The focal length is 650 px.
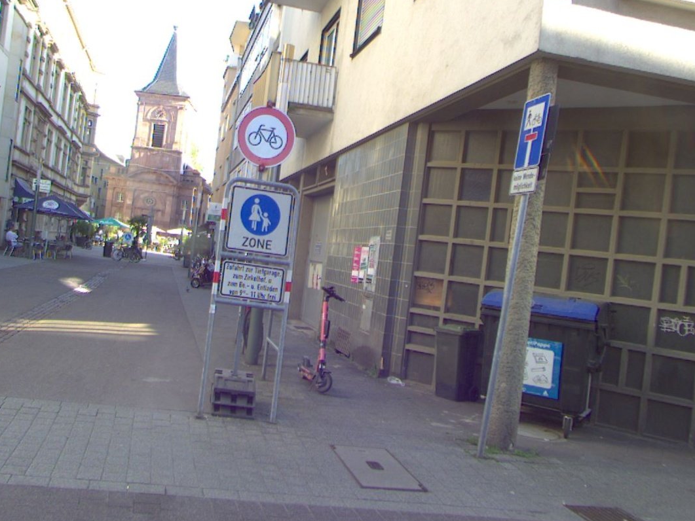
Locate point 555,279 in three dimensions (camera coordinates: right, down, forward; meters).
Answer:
(2.58, 0.22, 8.53)

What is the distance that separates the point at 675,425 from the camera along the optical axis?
785 cm

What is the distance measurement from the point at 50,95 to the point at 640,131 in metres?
39.5

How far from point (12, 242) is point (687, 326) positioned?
1075 inches

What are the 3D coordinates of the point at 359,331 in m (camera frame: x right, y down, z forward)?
(0.16, 1.11, 10.64)

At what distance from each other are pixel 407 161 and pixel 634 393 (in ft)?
13.3

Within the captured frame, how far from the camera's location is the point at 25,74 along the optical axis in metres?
31.9

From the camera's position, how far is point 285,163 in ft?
21.1

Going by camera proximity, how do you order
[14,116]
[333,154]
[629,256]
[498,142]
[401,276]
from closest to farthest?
[629,256]
[498,142]
[401,276]
[333,154]
[14,116]

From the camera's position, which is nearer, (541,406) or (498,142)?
(541,406)

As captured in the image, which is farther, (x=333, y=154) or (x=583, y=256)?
(x=333, y=154)

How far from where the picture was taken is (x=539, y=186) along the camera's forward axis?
19.2 ft

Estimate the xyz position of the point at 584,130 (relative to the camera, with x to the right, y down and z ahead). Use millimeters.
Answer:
(2903, -1560, 8425)

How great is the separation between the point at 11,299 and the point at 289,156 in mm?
9634

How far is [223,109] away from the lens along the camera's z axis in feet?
155

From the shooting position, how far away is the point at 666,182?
801cm

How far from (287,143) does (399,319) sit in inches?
150

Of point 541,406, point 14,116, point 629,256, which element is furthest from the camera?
point 14,116

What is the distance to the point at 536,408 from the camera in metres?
7.55

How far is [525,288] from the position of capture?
6.33 m

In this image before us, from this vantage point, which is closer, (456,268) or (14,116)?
(456,268)

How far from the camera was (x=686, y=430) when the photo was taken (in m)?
7.80

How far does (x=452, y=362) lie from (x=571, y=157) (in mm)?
2918
